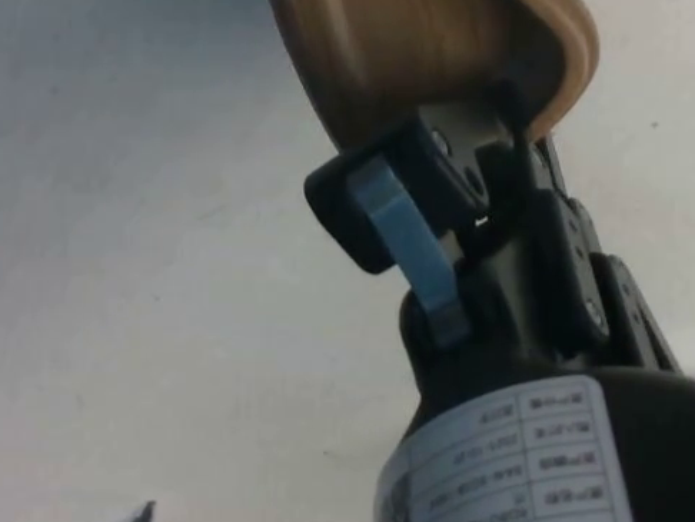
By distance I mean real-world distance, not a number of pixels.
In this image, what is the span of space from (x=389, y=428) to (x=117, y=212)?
0.24 meters

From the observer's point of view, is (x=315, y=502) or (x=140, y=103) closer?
(x=140, y=103)

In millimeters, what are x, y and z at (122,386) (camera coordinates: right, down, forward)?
(-109, 61, 424)

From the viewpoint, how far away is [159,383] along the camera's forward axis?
43.0 cm

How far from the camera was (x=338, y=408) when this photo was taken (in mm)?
486

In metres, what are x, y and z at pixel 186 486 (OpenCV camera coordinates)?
(-0.092, 0.130, 0.502)

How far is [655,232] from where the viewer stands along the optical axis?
44.7 cm

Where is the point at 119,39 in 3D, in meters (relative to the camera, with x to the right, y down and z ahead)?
(-0.076, -0.074, 0.296)

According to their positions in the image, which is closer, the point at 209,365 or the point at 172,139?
the point at 172,139

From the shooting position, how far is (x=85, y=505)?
0.49 m

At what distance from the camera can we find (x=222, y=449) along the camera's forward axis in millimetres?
485

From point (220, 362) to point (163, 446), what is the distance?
0.07 metres

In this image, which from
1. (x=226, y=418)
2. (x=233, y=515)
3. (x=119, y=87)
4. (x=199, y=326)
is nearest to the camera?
(x=119, y=87)

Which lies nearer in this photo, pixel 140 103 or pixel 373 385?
pixel 140 103

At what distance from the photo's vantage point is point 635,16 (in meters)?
0.34

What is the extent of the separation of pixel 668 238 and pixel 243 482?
0.909 ft

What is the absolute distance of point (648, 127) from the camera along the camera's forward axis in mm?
392

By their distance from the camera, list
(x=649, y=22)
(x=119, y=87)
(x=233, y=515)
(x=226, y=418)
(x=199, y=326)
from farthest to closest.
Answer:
1. (x=233, y=515)
2. (x=226, y=418)
3. (x=199, y=326)
4. (x=649, y=22)
5. (x=119, y=87)

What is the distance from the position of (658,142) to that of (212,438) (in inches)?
10.81

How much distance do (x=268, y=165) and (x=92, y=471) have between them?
21.6cm

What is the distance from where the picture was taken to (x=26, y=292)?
0.36 metres

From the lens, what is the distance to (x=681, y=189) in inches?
16.87

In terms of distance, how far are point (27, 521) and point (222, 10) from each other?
32.2 cm
